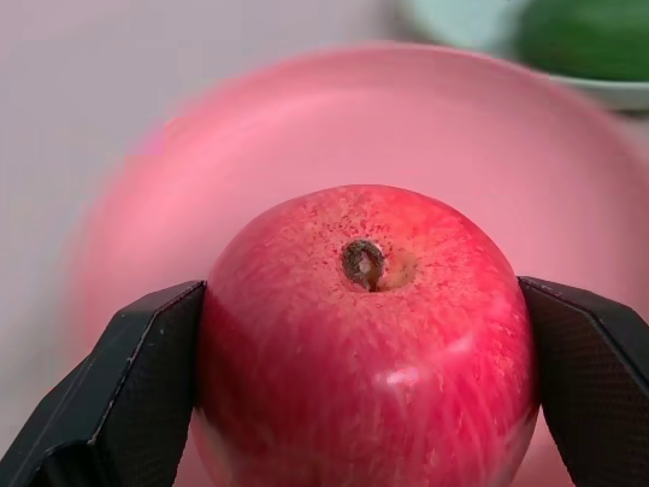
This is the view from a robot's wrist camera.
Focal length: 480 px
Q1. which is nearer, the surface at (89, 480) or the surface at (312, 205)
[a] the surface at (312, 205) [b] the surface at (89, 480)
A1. b

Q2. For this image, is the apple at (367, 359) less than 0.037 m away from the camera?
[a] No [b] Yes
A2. a

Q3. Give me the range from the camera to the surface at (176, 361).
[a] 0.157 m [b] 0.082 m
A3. b

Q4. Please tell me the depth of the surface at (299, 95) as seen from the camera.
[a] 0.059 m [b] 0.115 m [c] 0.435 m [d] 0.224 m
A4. d

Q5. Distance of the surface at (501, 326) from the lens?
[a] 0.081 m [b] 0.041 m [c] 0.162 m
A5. a

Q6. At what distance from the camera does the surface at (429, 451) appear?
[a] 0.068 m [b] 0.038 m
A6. a

